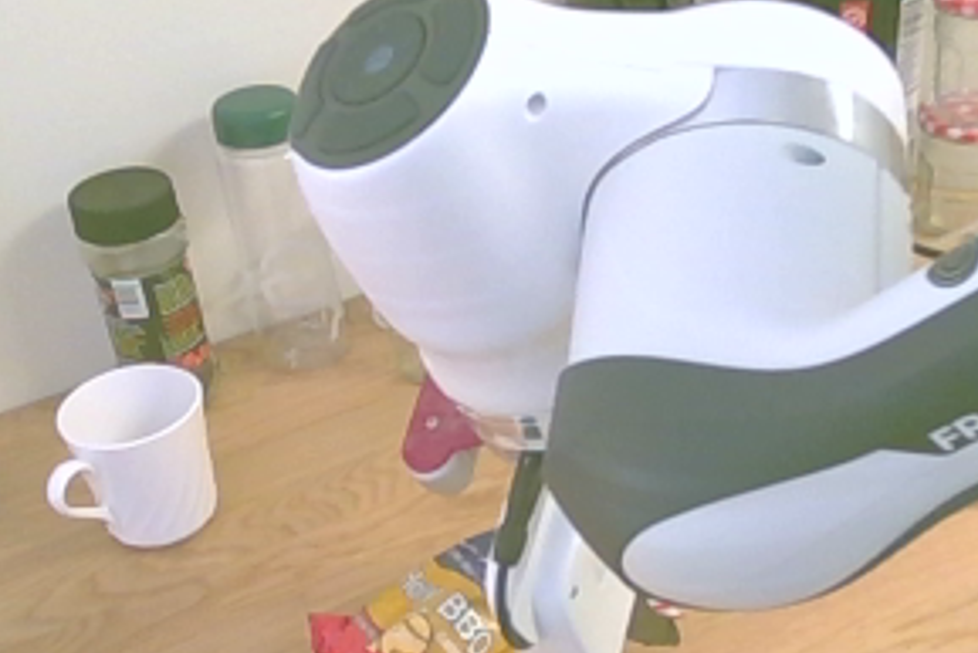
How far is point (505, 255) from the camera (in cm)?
38.8
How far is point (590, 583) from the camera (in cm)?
50.3
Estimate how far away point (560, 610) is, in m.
0.485
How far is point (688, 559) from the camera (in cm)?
34.0
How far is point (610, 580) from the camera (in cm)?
52.2
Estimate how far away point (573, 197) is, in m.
0.389
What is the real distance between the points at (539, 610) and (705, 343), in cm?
18.6
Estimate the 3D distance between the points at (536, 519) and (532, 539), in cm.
0.8
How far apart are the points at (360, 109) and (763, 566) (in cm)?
16.8
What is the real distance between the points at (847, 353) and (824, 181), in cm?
6.9
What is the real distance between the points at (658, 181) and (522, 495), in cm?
15.4
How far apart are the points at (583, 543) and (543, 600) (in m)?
0.027
